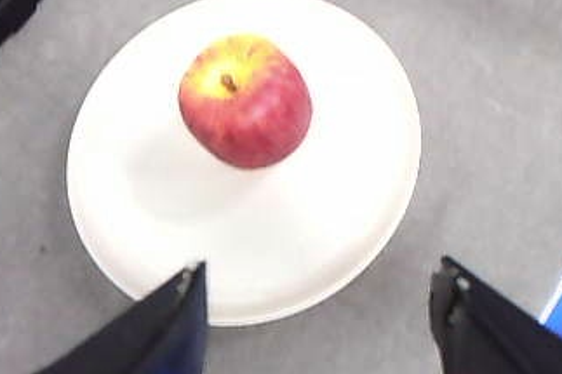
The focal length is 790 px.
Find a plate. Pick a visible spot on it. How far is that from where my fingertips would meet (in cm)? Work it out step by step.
Where the fingertips would meet: at (320, 286), depth ~ 13.3 cm
Plate: at (282, 233), depth ~ 44.6 cm
Ahead = object depth - fingertip depth = 44.6 - 13.3 = 31.3 cm
Right of the fingertips ~ -2.2 cm
Down from the fingertips ~ 3.4 cm
Total distance = sqrt(ahead**2 + right**2 + down**2) = sqrt(31.3**2 + (-2.2)**2 + 3.4**2) = 31.6 cm
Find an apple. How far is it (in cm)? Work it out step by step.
Location: (244, 98)
Edge pixels: (198, 55), (293, 149)
Size in pixels = sqrt((293 - 198)**2 + (149 - 55)**2) = 134 px
Real size ~ 7.4 cm
Distance from the camera = focal length * real size / size in pixels = 790 * 7.4 / 134 = 43.6 cm
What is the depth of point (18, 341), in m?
0.445
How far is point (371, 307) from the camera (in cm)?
42.6
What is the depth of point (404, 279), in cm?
42.9
